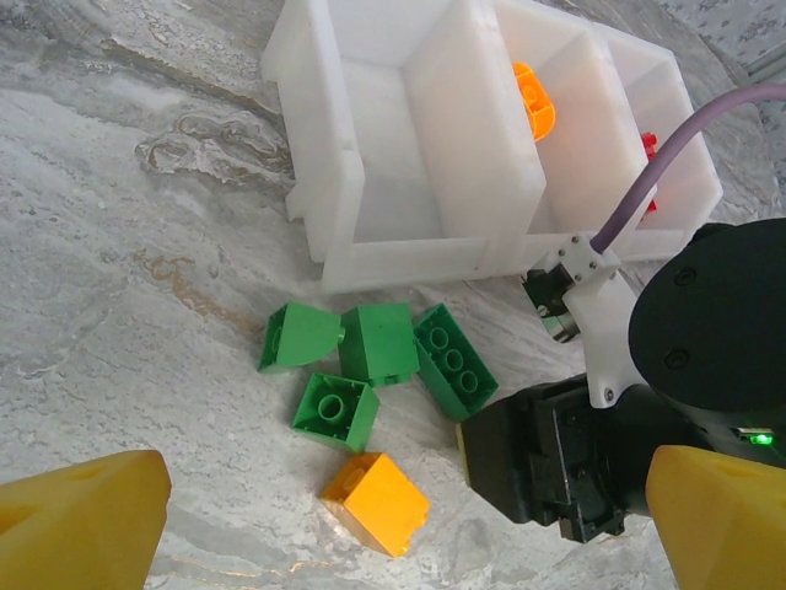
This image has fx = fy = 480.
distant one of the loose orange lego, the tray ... The tray
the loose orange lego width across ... 1.9 inches
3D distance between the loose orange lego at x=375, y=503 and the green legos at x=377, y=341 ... 3.1 inches
